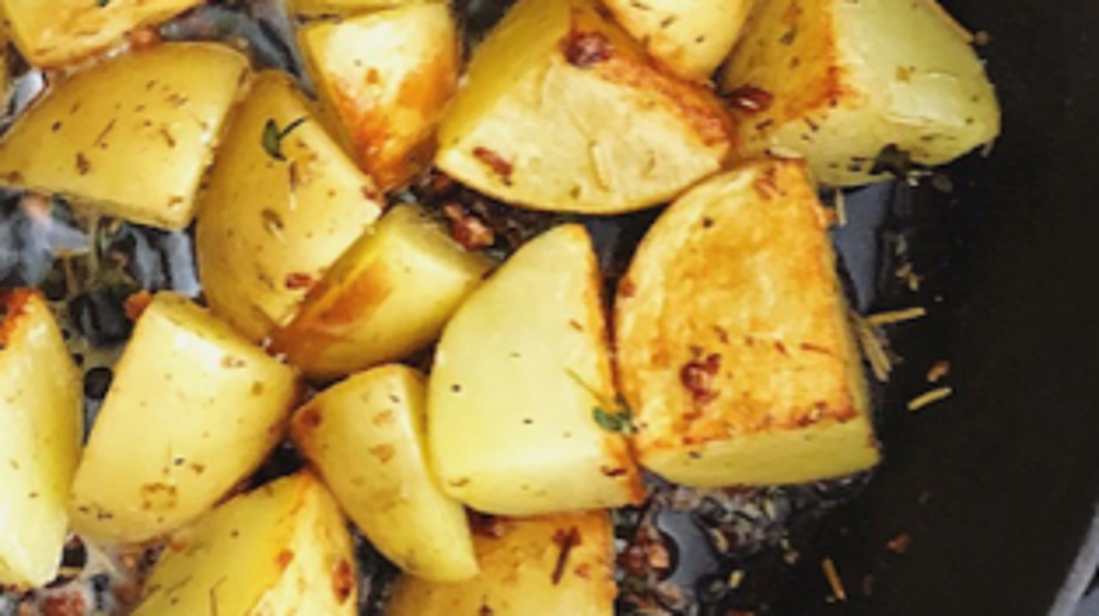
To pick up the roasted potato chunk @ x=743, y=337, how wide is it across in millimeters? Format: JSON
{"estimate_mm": 36}
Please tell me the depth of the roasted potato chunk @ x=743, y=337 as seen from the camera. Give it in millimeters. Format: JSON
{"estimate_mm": 477}
